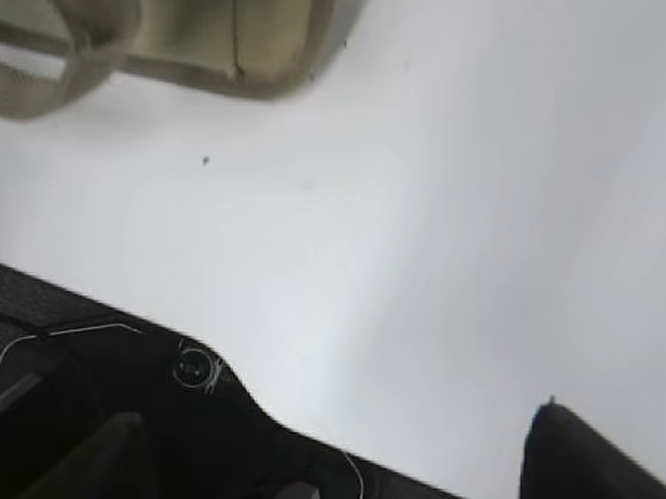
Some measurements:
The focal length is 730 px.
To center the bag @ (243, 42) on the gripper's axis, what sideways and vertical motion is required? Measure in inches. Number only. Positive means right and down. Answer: (-1.5, -2.0)
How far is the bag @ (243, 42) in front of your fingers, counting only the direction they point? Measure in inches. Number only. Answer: 9.9
